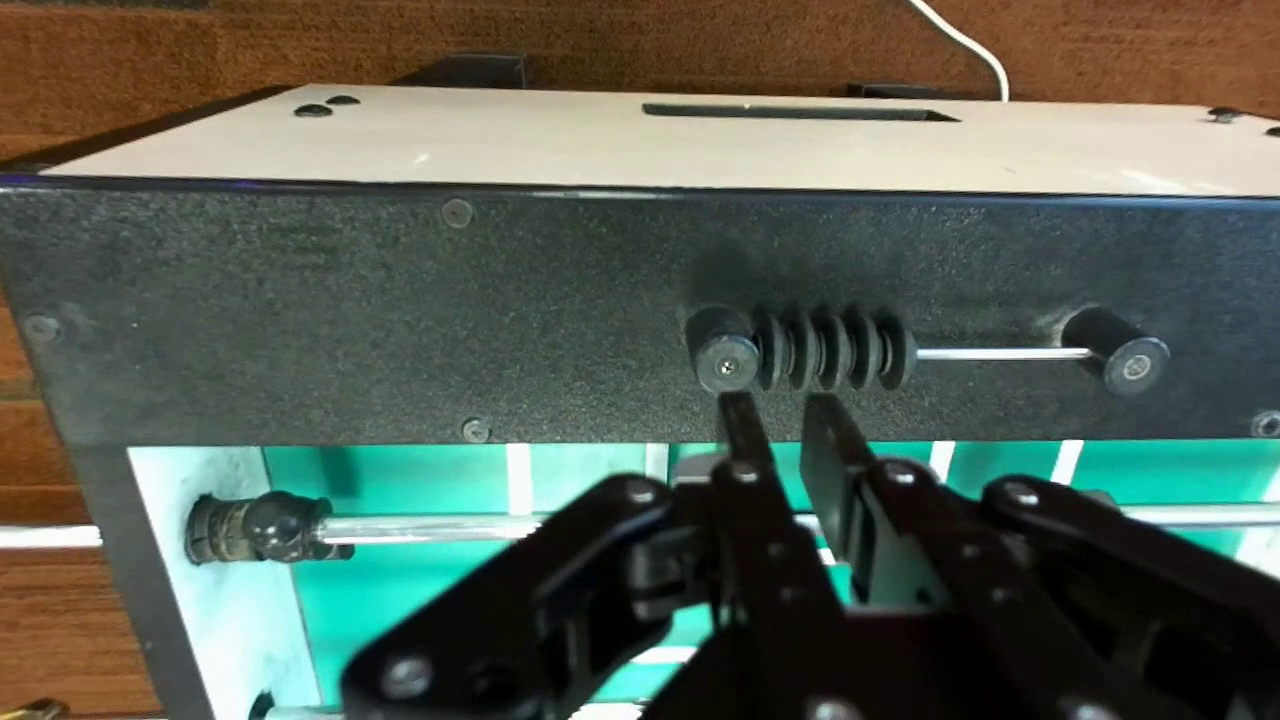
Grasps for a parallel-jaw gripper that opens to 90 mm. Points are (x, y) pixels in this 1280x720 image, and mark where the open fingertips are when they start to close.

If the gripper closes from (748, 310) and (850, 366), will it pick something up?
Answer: No

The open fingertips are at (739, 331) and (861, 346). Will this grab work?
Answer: No

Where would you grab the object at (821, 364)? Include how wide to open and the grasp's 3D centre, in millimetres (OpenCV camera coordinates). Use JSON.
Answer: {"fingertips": [[781, 386], [803, 281]], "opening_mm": 48, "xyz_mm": [61, -11, 306]}

